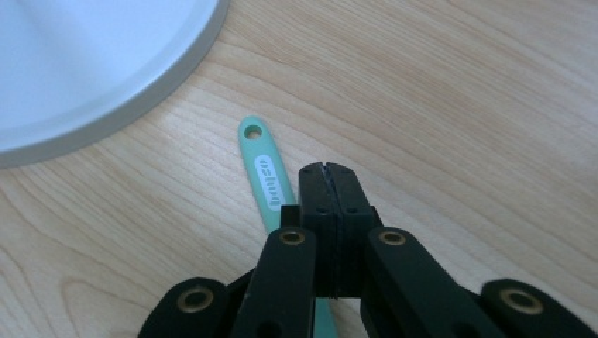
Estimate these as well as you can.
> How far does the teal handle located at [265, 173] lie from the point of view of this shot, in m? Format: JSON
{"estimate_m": 0.13}
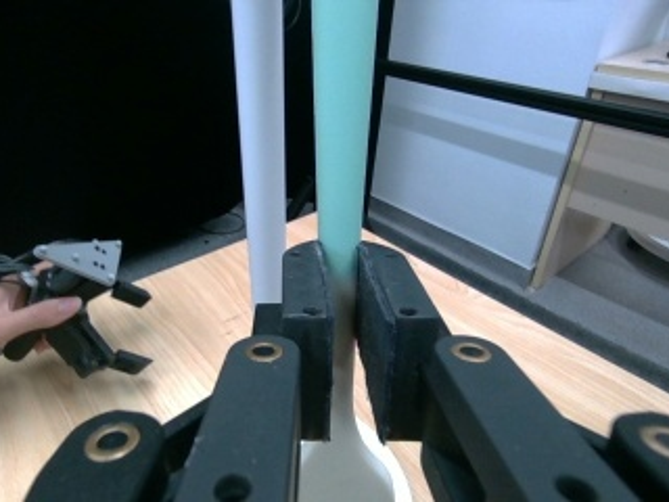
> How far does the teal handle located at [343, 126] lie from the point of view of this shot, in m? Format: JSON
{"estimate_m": 0.08}
